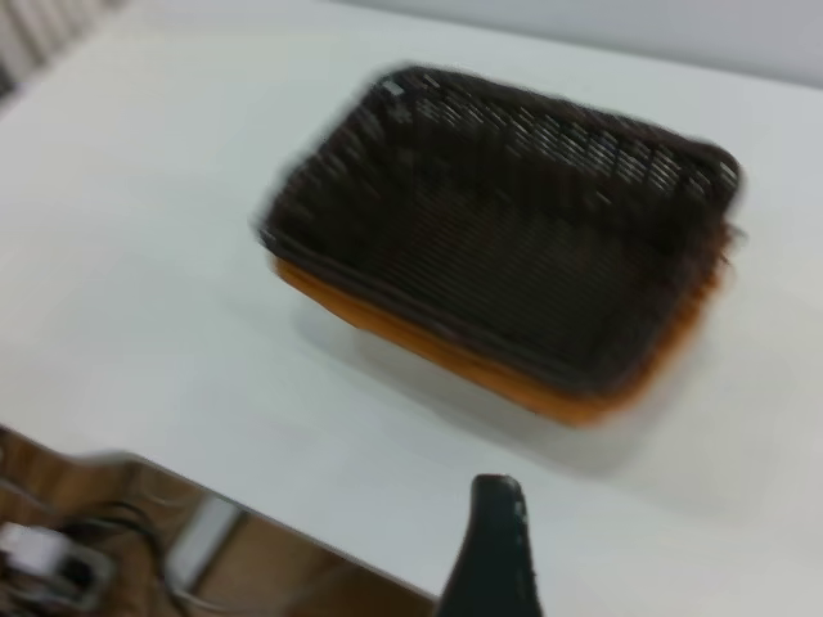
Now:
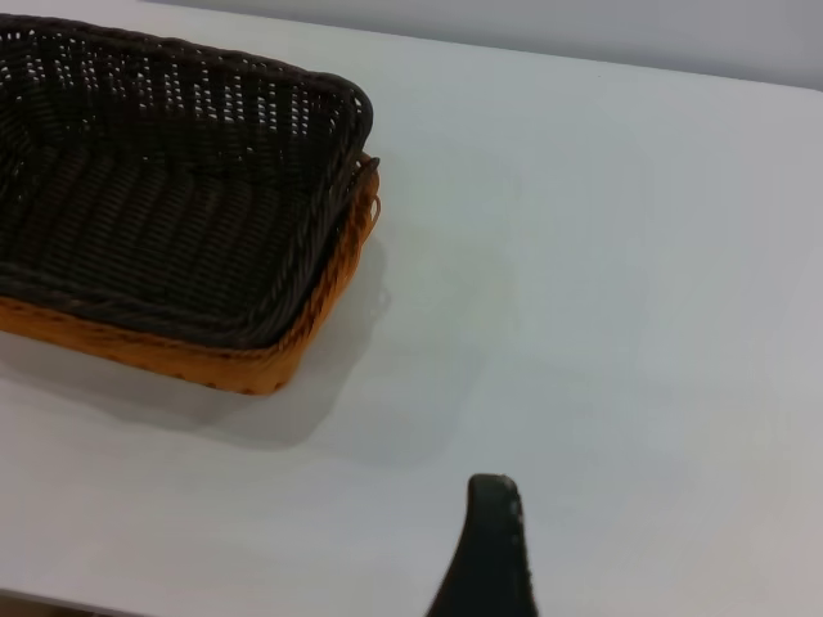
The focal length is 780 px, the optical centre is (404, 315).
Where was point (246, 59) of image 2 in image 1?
[623, 122]
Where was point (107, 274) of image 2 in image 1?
[460, 298]
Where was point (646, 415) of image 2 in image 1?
out of view
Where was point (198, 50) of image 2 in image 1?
[580, 111]
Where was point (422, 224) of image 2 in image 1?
[769, 292]
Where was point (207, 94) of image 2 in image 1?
[577, 148]
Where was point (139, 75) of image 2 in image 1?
[518, 126]
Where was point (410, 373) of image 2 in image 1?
[737, 445]
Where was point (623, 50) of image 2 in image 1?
out of view
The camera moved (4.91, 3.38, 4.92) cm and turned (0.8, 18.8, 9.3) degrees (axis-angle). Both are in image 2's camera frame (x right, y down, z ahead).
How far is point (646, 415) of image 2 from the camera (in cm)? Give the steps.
Match in image 1: out of view, so can't triangulate
Depth ~ 50.9 cm
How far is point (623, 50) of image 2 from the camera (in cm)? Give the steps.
Match in image 1: out of view, so can't triangulate
Depth ~ 70.3 cm
